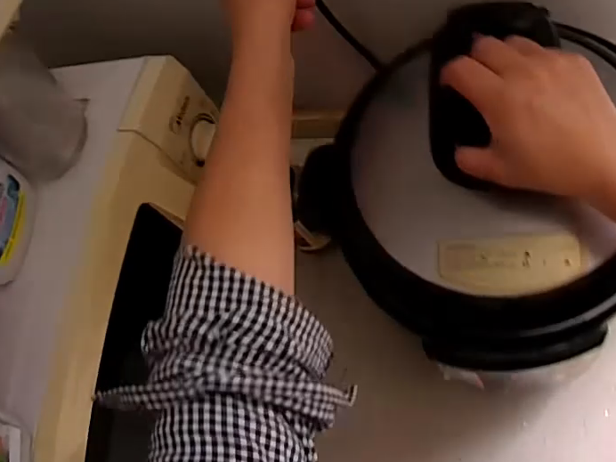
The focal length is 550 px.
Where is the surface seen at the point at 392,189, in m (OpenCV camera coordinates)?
(0.057, -0.028, 0.369)

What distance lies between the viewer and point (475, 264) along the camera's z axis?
33.0 cm

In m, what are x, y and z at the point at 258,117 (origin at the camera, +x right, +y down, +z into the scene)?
(-0.030, -0.064, 0.313)

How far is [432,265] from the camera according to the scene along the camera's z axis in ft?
1.122

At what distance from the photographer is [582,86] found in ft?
0.900

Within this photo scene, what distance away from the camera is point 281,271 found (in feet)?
1.009

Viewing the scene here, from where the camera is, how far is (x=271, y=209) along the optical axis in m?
0.308

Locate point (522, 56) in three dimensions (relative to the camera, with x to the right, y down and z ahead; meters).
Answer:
(0.124, -0.101, 0.290)

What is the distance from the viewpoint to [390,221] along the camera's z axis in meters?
0.364

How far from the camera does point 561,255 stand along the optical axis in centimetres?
31.1

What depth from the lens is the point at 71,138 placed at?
0.429 meters

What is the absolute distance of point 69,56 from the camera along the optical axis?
2.323 feet
